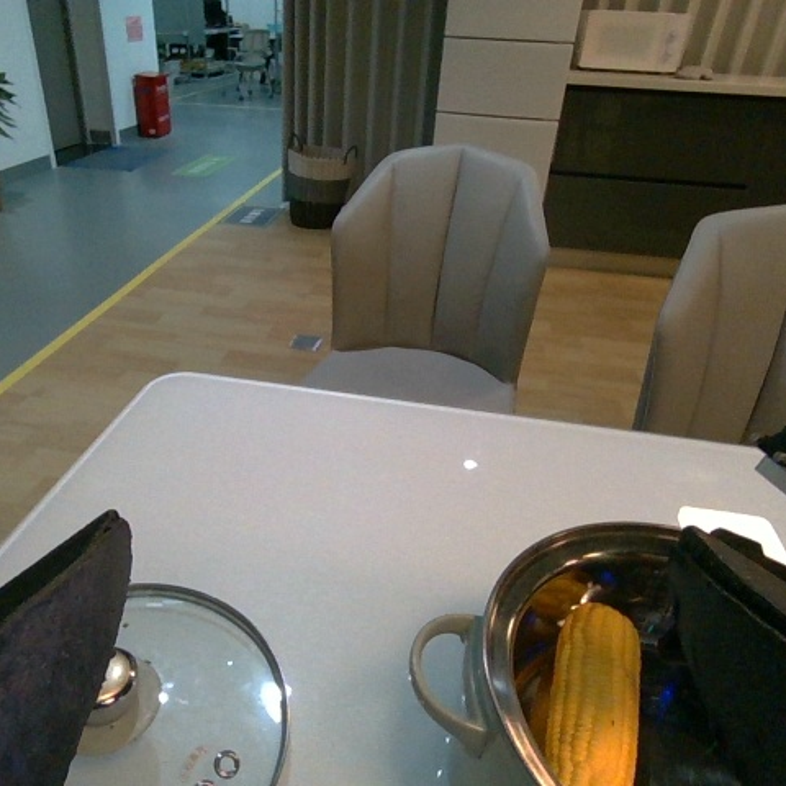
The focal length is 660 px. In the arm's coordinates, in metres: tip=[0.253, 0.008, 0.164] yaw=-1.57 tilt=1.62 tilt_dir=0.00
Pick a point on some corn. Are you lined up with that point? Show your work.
Corn: pixel (593, 696)
Going straight down, the gripper lands: below the image
Error right in the image ≈ 0.136 m
Error up in the image ≈ 0.156 m
Image right, in the arm's axes = (cos(yaw), sin(yaw)) = (cos(-1.57), sin(-1.57)) = (0.001, -1.000)
Image up, in the arm's axes = (-sin(yaw), cos(yaw)) = (1.000, 0.001)
Move = error right * image right + error up * image up = 0.136 * (0.001, -1.000) + 0.156 * (1.000, 0.001) = (0.156, -0.136) m
Goal = tip + move = (0.253, 0.008) + (0.156, -0.136) = (0.409, -0.128) m
Length of the move = sqrt(0.156^2 + (-0.136)^2) = 0.207 m
Lined up (within 0.02 m)? 0.207 >= 0.02, so no
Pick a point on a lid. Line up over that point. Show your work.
Lid: pixel (200, 688)
Going straight down, the gripper lands: below the image
Error right in the image ≈ -0.095 m
Error up in the image ≈ 0.240 m
Image right, in the arm's axes = (cos(yaw), sin(yaw)) = (cos(-1.57), sin(-1.57)) = (0.001, -1.000)
Image up, in the arm's axes = (-sin(yaw), cos(yaw)) = (1.000, 0.001)
Move = error right * image right + error up * image up = -0.095 * (0.001, -1.000) + 0.240 * (1.000, 0.001) = (0.240, 0.095) m
Goal = tip + move = (0.253, 0.008) + (0.240, 0.095) = (0.493, 0.103) m
Length of the move = sqrt(0.240^2 + 0.095^2) = 0.258 m
Already lined up (within 0.02 m)? 0.258 >= 0.02, so no
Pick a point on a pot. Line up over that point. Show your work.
Pot: pixel (503, 631)
Going straight down, the gripper lands: below the image
Error right in the image ≈ 0.089 m
Error up in the image ≈ 0.180 m
Image right, in the arm's axes = (cos(yaw), sin(yaw)) = (cos(-1.57), sin(-1.57)) = (0.001, -1.000)
Image up, in the arm's axes = (-sin(yaw), cos(yaw)) = (1.000, 0.001)
Move = error right * image right + error up * image up = 0.089 * (0.001, -1.000) + 0.180 * (1.000, 0.001) = (0.180, -0.089) m
Goal = tip + move = (0.253, 0.008) + (0.180, -0.089) = (0.433, -0.081) m
Length of the move = sqrt(0.180^2 + (-0.089)^2) = 0.201 m
Already lined up (within 0.02 m)? 0.201 >= 0.02, so no
